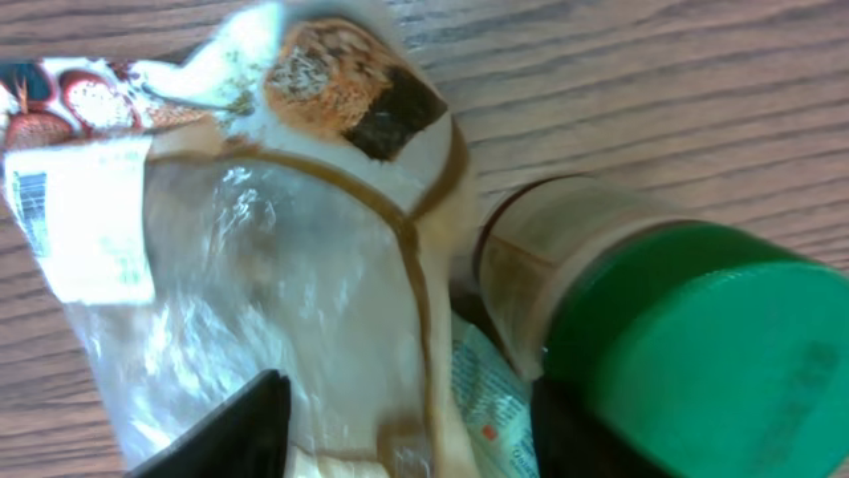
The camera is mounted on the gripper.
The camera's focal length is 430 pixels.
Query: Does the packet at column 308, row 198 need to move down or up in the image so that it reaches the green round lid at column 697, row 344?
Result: Down.
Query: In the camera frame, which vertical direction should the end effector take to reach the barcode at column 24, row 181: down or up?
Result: Up.
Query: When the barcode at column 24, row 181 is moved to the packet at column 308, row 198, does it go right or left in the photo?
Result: Right.
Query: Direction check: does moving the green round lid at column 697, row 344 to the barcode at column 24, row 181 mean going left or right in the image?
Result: Left.
